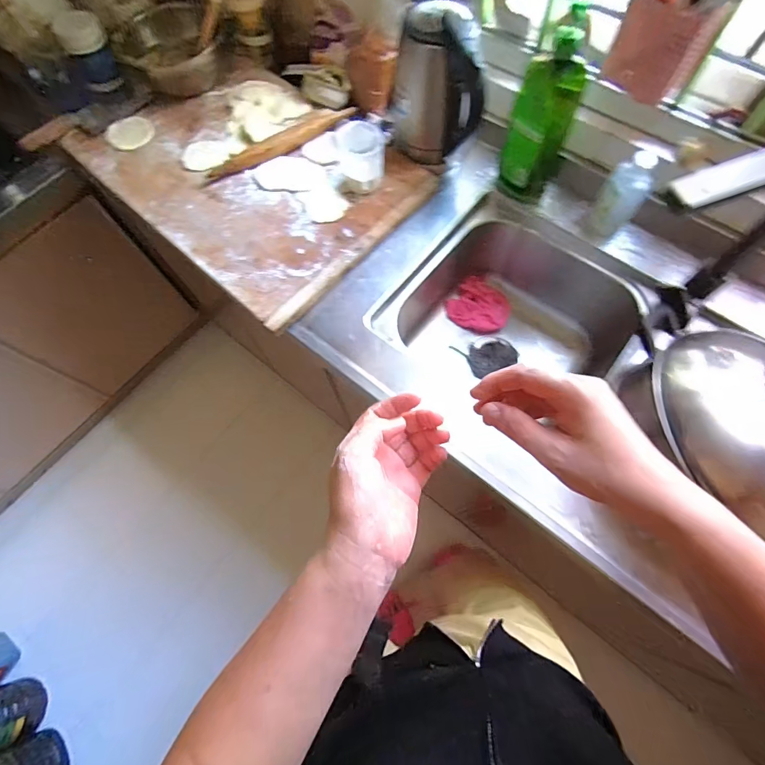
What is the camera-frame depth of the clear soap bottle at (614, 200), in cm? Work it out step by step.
Edge pixels: (656, 153), (589, 237)
Actual size across the line of sight ≈ 18.5 cm
Apparent size = √((656 - 589)² + (237 - 153)²) = 107 px
Focal length ≈ 400 px
Depth = focal length · actual size / apparent size = 400 · 18.5 / 107 = 69.2 cm
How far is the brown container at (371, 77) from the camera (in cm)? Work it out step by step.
Edge pixels: (376, 31), (363, 111)
Actual size across the line of sight ≈ 16.5 cm
Apparent size = √((376 - 363)² + (111 - 31)²) = 81 px
Depth = focal length · actual size / apparent size = 400 · 16.5 / 81 = 81.5 cm
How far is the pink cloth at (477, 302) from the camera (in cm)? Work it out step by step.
Edge pixels: (456, 290), (503, 328)
Actual size across the line of sight ≈ 13.7 cm
Apparent size = √((503 - 456)² + (328 - 290)²) = 60 px
Depth = focal length · actual size / apparent size = 400 · 13.7 / 60 = 91.3 cm
